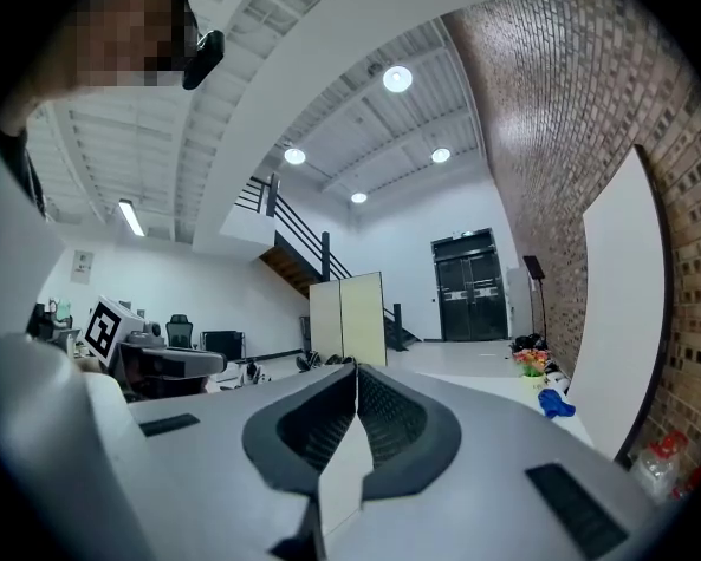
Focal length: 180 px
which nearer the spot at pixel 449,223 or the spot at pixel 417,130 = the spot at pixel 417,130
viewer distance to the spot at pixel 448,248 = 5.16 m
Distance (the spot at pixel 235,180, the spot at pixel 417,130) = 5.01 m
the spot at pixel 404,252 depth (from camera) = 6.02 m
